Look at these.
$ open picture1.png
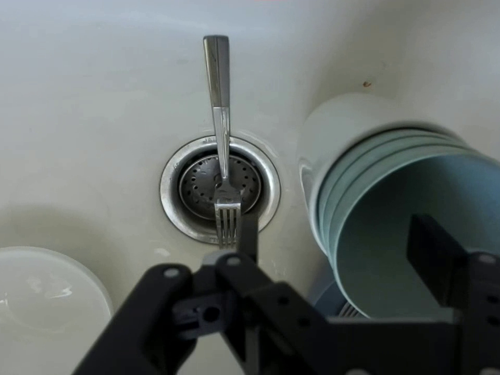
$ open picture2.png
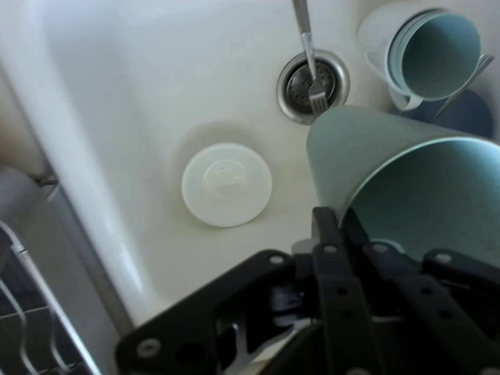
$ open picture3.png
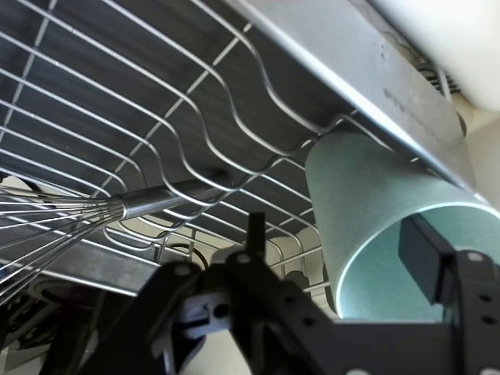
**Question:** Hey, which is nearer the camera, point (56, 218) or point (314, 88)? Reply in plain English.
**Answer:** In the comparison between point (56, 218) and point (314, 88), the closer to the camera is point (314, 88).

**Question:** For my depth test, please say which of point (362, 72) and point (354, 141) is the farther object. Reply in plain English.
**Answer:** In this photo, of point (362, 72) and point (354, 141), the more distant one is point (354, 141).

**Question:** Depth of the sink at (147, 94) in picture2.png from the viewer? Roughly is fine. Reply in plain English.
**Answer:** The camera is separated from the sink at (147, 94) in picture2.png by 21 in.

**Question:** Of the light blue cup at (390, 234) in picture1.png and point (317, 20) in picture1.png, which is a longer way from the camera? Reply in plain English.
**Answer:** For the light blue cup at (390, 234) in picture1.png versus point (317, 20) in picture1.png, the deeper object is point (317, 20) in picture1.png.

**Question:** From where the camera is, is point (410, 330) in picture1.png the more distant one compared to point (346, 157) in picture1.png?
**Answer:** No.

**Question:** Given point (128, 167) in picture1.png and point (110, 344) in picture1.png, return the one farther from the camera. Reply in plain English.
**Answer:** Between point (110, 344) in picture1.png and point (128, 167) in picture1.png, the one that lies farther from the camera is point (128, 167) in picture1.png.

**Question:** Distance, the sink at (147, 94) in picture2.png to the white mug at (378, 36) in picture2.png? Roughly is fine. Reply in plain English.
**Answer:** The direct distance between the sink at (147, 94) in picture2.png and the white mug at (378, 36) in picture2.png works out to 12 in.

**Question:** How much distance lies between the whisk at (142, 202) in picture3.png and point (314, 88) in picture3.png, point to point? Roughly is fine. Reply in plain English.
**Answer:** The distance from the whisk at (142, 202) in picture3.png to point (314, 88) in picture3.png is 6 in.

